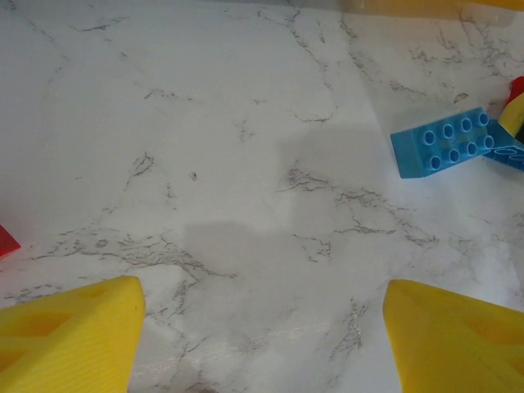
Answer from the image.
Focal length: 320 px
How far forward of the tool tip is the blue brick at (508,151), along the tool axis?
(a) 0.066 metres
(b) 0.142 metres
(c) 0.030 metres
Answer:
b
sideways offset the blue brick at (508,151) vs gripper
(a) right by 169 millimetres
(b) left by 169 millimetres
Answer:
a
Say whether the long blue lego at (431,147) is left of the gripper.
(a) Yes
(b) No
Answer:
b
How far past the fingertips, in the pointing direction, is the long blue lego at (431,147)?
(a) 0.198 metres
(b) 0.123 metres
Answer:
b
